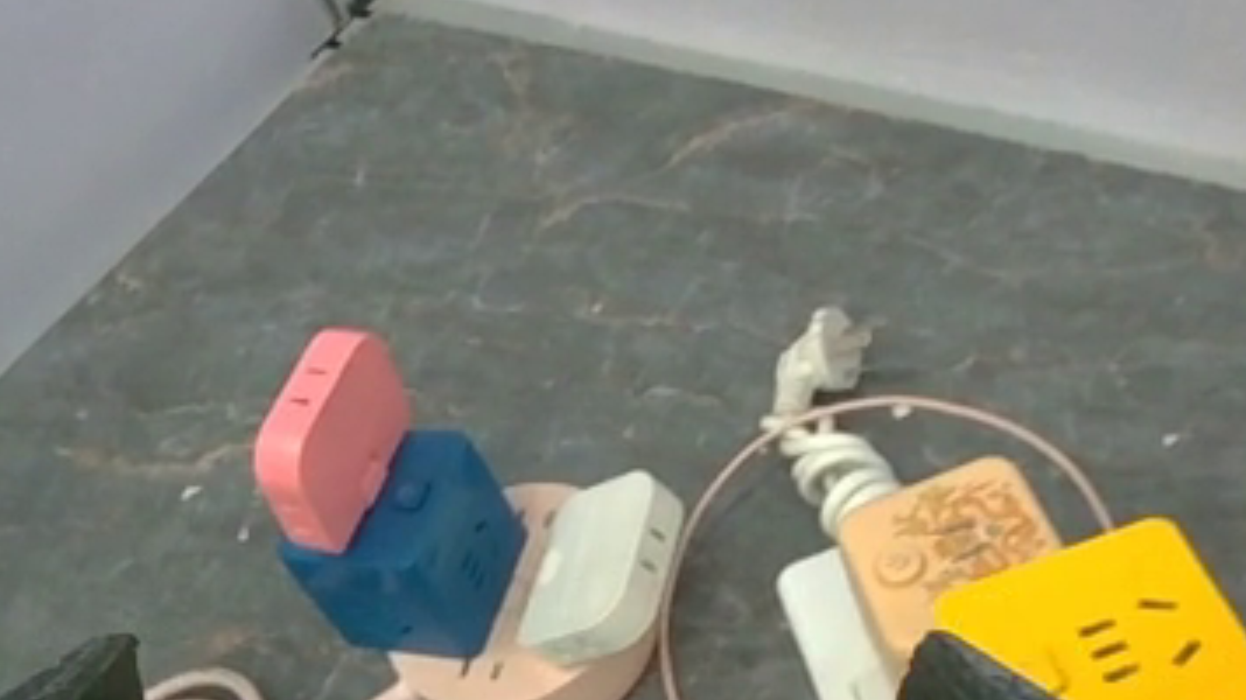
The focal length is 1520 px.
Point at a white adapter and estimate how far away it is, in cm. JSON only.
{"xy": [610, 547], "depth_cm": 51.0}
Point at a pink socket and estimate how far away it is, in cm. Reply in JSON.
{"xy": [330, 432], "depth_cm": 48.5}
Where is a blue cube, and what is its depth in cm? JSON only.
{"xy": [414, 582], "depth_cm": 50.8}
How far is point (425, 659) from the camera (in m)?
0.552
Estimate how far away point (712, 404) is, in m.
0.619
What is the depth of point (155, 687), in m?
0.623
